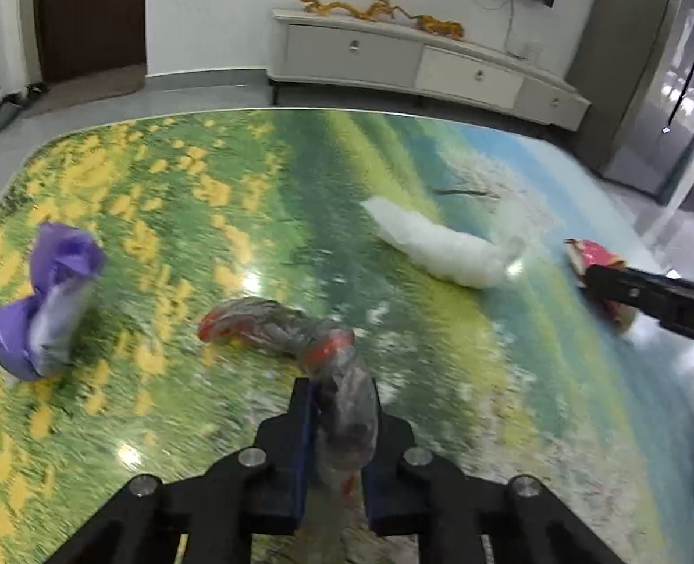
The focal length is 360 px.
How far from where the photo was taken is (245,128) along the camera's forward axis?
10.09 inches

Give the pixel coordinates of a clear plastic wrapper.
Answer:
[282, 333]

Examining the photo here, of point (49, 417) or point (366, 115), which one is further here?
point (366, 115)

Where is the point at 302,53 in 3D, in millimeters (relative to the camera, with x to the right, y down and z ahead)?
(-169, -922, 1221)

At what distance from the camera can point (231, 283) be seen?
159mm

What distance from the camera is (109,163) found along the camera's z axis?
0.208 metres

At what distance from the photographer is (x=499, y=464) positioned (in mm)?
122

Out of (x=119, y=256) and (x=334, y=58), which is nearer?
(x=119, y=256)

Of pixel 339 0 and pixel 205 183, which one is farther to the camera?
pixel 339 0

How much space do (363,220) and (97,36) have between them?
2.497 meters

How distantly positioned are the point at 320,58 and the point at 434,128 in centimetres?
123.2

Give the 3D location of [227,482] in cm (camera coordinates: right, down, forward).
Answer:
(-2.6, 4.3, 6.6)

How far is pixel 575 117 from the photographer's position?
1678 mm

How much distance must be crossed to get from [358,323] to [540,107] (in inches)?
81.63

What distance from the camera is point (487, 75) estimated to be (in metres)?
1.444

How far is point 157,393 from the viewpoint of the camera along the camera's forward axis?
11.9 centimetres

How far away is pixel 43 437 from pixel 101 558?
0.088 metres

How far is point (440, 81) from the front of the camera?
4.747 feet
